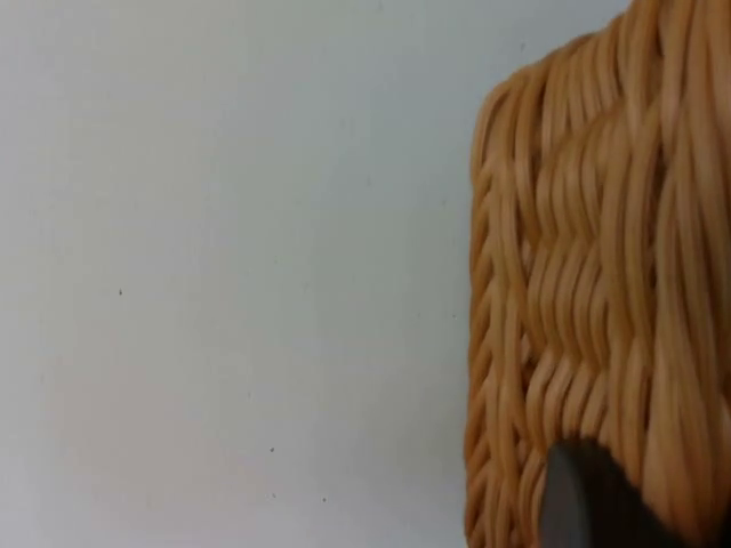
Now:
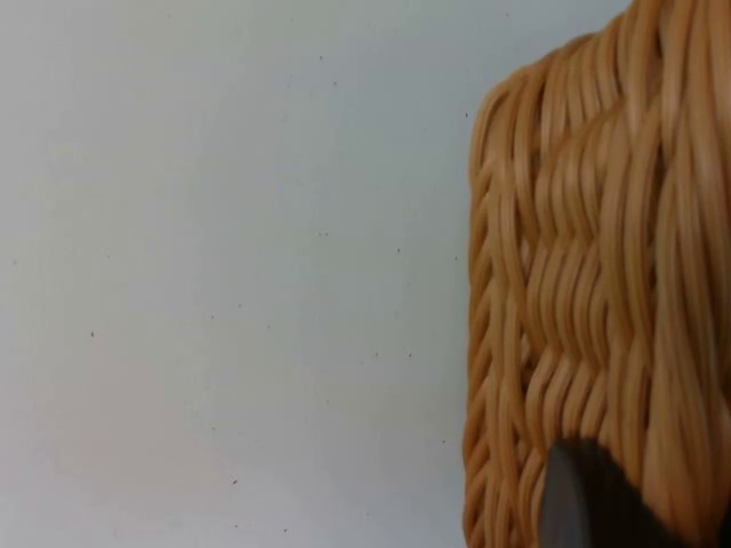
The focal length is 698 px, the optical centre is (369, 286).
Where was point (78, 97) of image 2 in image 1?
[104, 21]
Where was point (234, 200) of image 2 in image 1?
[275, 139]
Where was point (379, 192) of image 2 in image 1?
[431, 131]
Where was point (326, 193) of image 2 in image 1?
[373, 132]
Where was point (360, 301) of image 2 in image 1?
[409, 252]
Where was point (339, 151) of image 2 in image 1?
[389, 85]
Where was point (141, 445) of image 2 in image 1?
[179, 404]
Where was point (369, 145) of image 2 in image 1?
[421, 79]
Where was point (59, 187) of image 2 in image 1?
[87, 123]
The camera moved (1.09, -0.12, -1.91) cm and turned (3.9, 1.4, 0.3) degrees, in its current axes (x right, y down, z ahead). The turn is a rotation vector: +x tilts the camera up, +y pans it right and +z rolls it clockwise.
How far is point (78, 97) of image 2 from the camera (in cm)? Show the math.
Same point in image 1: (104, 21)
Lens distortion: small
Without the rotation = (104, 21) rotated by (-3.9, -1.4, -0.3) degrees = (89, 73)
Disparity in y = 73 − 97 = -24 px
Pixels from centre = 73 − 286 = -213 px
Depth = (focal length × move down − pixels from centre × move ahead) / disparity = (698 × (-0.12) − (-213) × (-1.91)) / (-24) = (-83.76 − 406.83) / (-24) = -490.59 / (-24) = 20.4 cm
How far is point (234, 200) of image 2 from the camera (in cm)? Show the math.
Same point in image 1: (275, 139)
Lens distortion: small
Without the rotation = (275, 139) rotated by (-3.9, -1.4, -0.3) degrees = (258, 188)
Disparity in x = 258 − 234 = 24 px
Pixels from centre = 258 − 369 = -111 px
Depth = (focal length × move right − pixels from centre × move ahead) / disparity = (698 × 1.09 − (-111) × (-1.91)) / 24 = (760.82 − 212.01) / 24 = 548.81 / 24 = 22.9 cm
